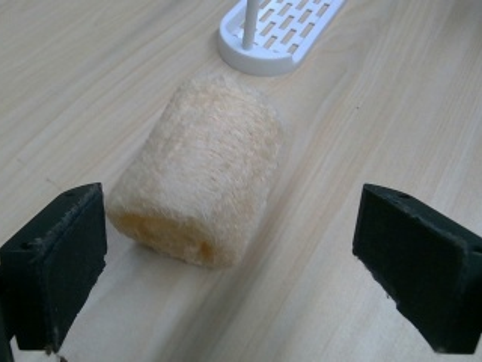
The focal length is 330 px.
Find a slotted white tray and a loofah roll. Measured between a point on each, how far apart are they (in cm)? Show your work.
Slotted white tray: at (271, 29), depth ≈ 26.0 cm
Loofah roll: at (187, 198), depth ≈ 11.8 cm
Offset in the image plane ≈ 14.1 cm
Depth offset = 26.0 - 11.8 = 14.2 cm
Straight-line distance = √(offset in the image plane² + depth offset²) = √(14.1² + 14.2²) = 20.0 cm
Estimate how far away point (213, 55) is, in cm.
24.9
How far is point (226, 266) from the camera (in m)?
0.146
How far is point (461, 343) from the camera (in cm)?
6.6
